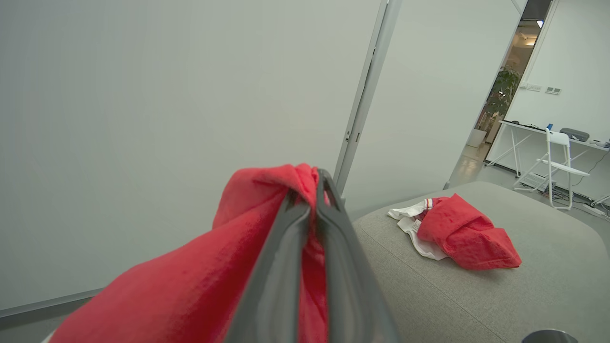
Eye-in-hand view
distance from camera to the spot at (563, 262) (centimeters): 54.2
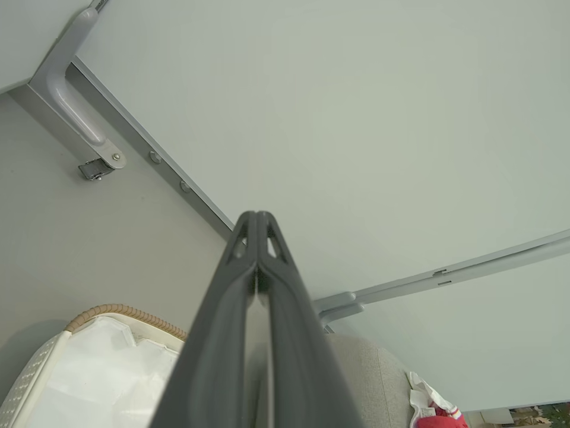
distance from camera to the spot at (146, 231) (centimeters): 62.2
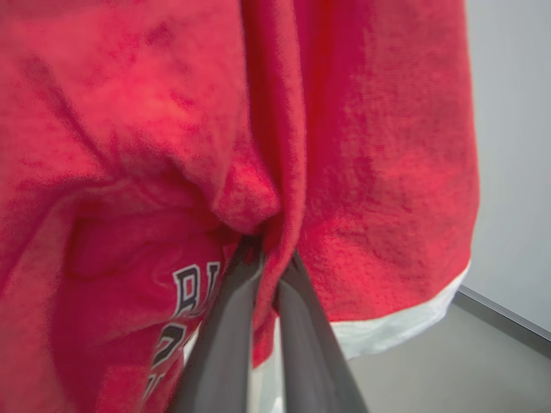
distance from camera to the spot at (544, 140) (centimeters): 43.1
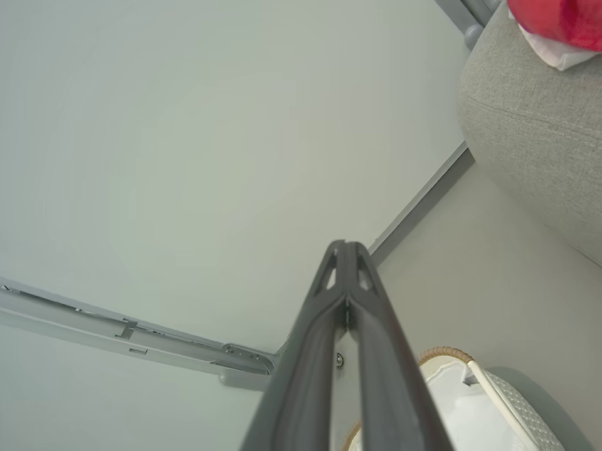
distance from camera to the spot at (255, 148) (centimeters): 62.0
